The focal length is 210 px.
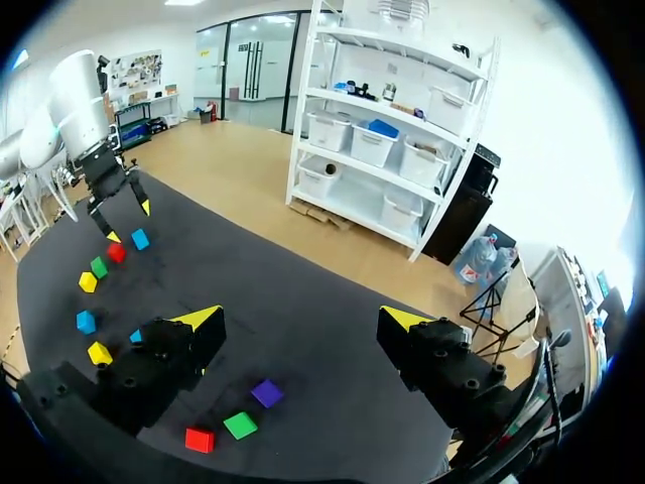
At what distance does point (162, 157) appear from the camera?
7.074ft

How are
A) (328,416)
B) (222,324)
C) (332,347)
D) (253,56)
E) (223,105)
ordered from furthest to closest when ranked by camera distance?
(223,105), (253,56), (332,347), (328,416), (222,324)

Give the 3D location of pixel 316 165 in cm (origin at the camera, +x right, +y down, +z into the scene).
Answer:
(6.1, -53.3, 158.3)

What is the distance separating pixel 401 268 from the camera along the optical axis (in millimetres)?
1429

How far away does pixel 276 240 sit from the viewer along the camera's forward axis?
4.816 feet

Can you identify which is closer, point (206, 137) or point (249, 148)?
point (249, 148)

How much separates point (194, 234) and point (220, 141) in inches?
108.89

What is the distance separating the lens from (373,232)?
1679 mm

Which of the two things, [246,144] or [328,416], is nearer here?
[328,416]

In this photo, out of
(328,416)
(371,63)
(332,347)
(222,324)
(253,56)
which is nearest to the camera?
(222,324)

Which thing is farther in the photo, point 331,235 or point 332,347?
point 331,235

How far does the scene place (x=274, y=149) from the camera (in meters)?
2.613

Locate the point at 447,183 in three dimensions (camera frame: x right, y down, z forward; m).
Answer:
(0.996, -0.374, 1.261)

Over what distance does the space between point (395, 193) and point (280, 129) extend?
2502mm

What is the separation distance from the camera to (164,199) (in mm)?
505

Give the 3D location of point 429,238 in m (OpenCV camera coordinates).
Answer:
(0.939, 0.026, 1.471)

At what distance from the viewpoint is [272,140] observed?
2850mm

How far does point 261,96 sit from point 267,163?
1665 mm

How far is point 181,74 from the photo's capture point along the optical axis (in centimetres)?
245.0

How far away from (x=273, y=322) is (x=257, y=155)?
7.980 feet

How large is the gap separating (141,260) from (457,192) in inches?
64.35

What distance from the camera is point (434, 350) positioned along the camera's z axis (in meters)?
0.060

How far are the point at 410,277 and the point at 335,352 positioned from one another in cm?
128.3
